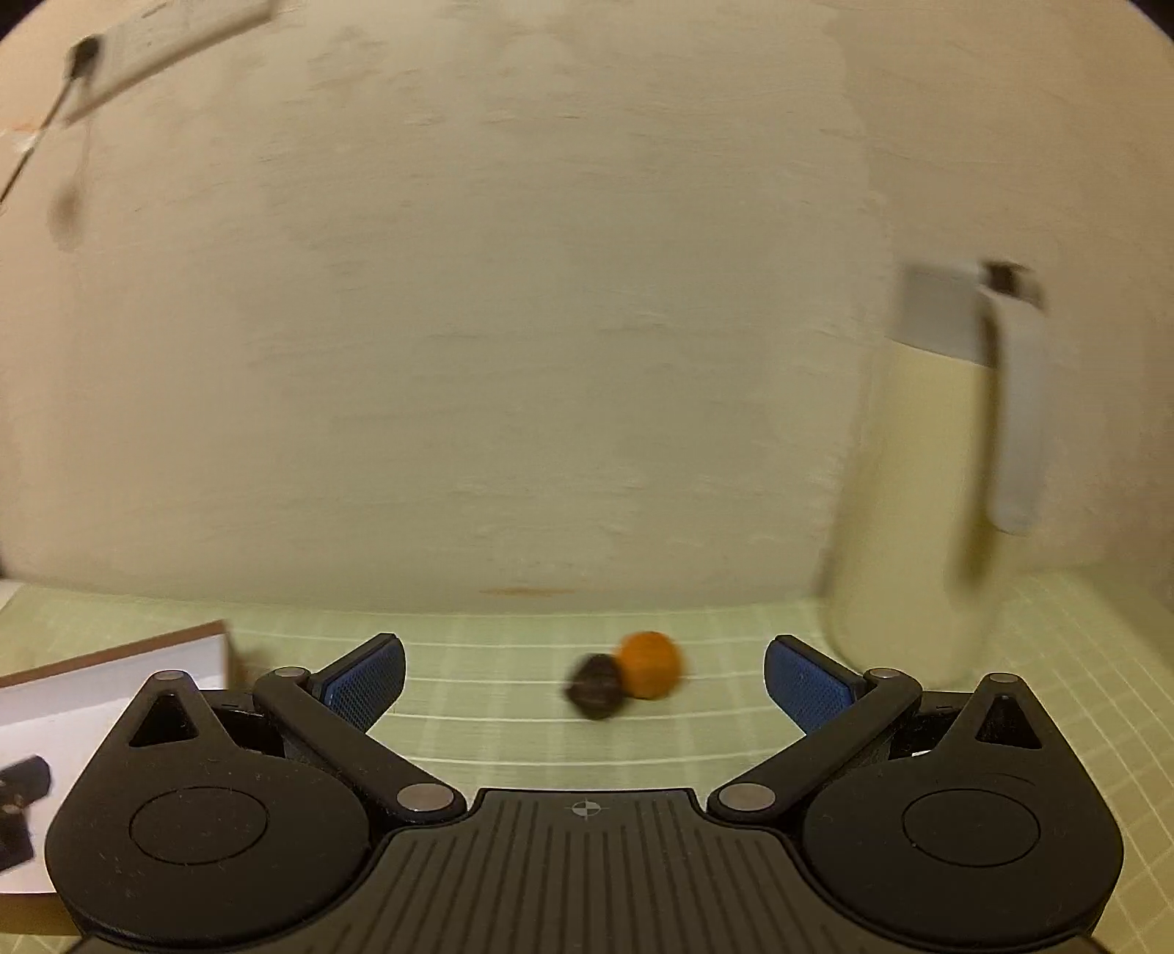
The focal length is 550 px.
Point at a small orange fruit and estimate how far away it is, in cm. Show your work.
Location: (650, 657)
Endpoints: (620, 672), (680, 656)
Size in pixels = √((680 − 620)² + (672 − 656)²) = 62 px
True size ≈ 3.8 cm
Distance = focal length × true size ÷ size in pixels = 550 × 3.8 ÷ 62 = 33.7 cm
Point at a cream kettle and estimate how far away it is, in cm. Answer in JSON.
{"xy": [947, 478], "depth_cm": 25.2}
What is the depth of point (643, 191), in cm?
31.3
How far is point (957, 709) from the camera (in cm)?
7.5
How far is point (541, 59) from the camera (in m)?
0.272
